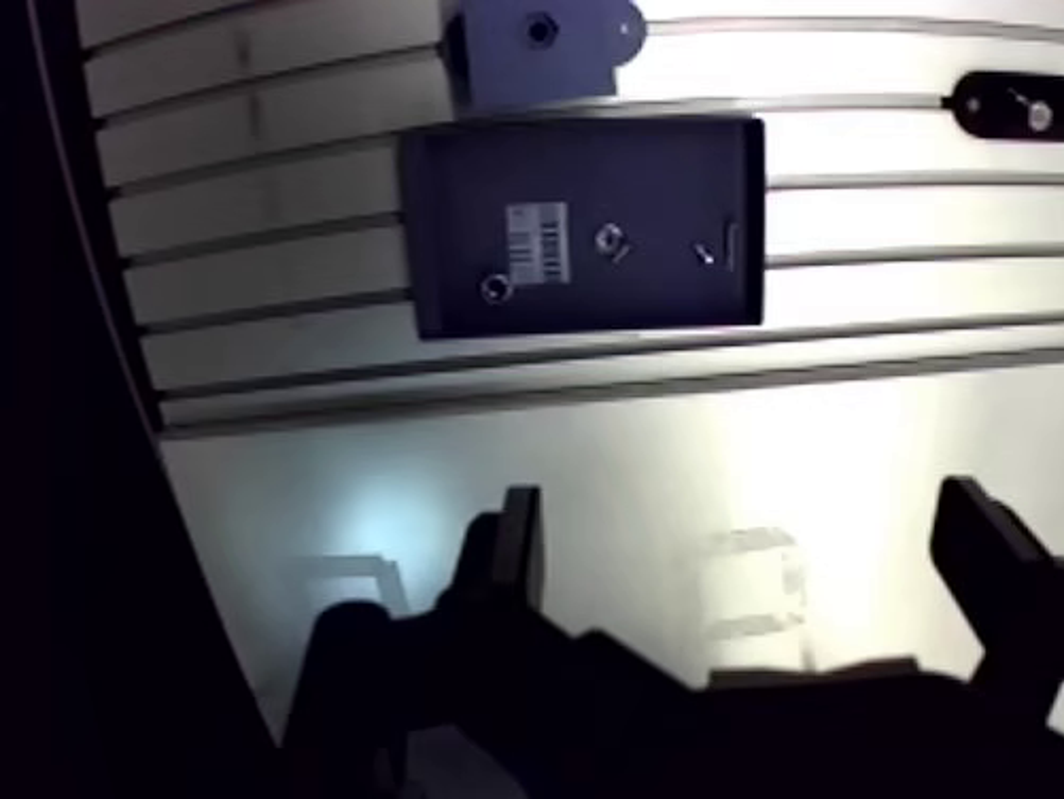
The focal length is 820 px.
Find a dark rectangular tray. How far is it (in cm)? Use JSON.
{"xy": [659, 181], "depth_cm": 47.3}
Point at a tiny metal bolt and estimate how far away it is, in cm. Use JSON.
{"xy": [608, 241], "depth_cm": 48.7}
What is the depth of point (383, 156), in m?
0.470
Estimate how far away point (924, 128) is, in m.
0.465
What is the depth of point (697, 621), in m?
0.599
